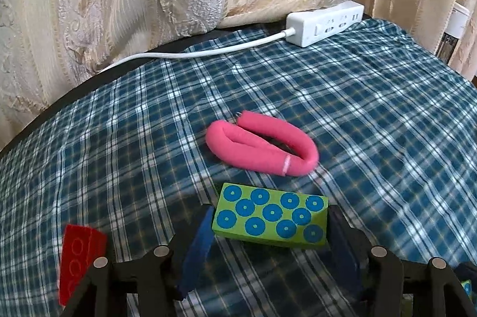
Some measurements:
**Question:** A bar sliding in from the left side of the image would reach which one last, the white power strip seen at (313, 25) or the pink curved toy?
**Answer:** the white power strip

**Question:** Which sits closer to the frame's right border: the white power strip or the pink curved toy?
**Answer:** the white power strip

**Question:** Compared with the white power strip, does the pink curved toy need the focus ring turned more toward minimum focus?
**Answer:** yes

